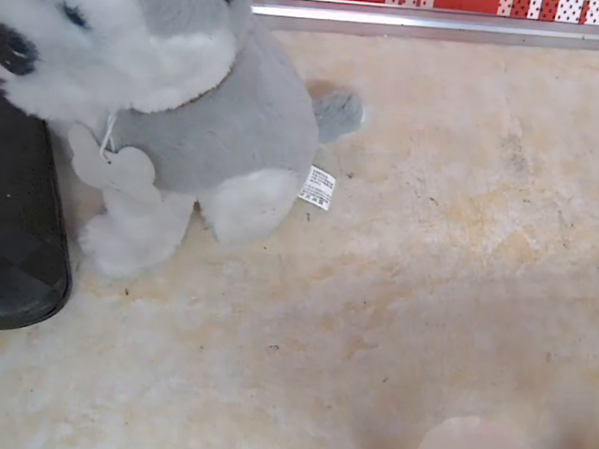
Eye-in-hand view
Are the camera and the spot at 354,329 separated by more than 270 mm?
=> Yes.
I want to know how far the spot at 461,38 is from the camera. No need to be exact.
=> Estimated at 509 mm.
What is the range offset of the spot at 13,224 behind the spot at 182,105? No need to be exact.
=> Looks like 60 mm.
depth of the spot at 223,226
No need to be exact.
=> 384 mm.
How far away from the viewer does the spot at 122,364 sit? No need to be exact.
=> 365 mm from the camera.
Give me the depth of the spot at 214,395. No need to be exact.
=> The camera is 358 mm from the spot at 214,395.
